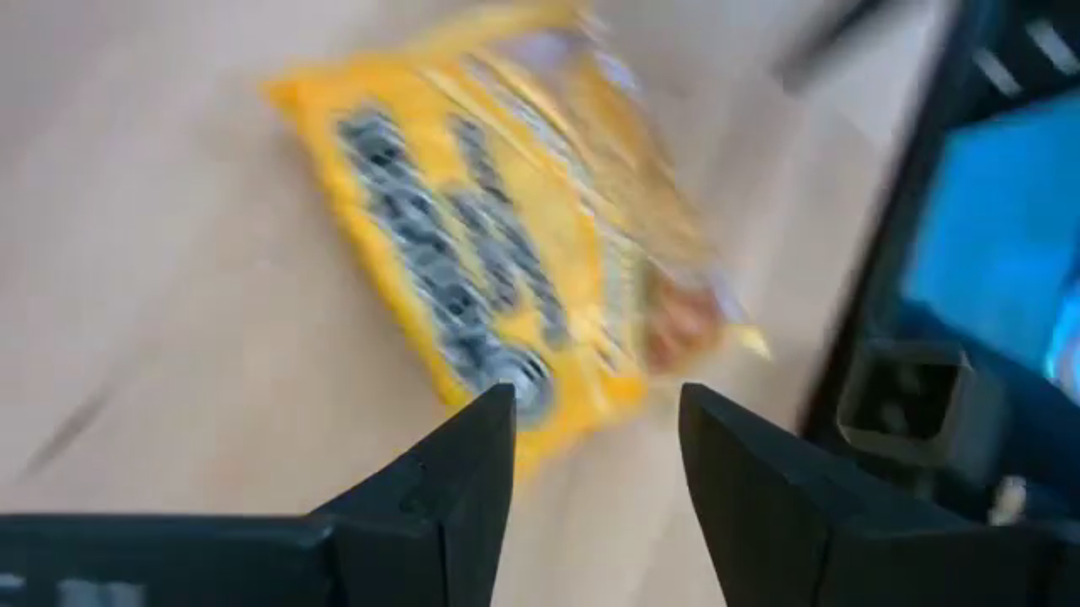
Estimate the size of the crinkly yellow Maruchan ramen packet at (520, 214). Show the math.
Actual size ≈ 12.8 cm
Edge pixels: (424, 38), (627, 411)
Size in the image = sqrt((627 - 424)^2 + (411 - 38)^2) = 425 px
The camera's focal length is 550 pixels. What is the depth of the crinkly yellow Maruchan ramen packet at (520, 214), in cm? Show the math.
Distance = focal length * actual size / size in the image = 550 * 12.8 / 425 = 16.6 cm
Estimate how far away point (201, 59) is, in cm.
16.3
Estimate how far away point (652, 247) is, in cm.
17.8
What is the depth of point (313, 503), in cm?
16.6
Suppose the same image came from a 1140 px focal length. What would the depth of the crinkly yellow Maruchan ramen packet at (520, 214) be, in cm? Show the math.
Distance = focal length * actual size / size in the image = 1140 * 12.8 / 425 = 34.3 cm
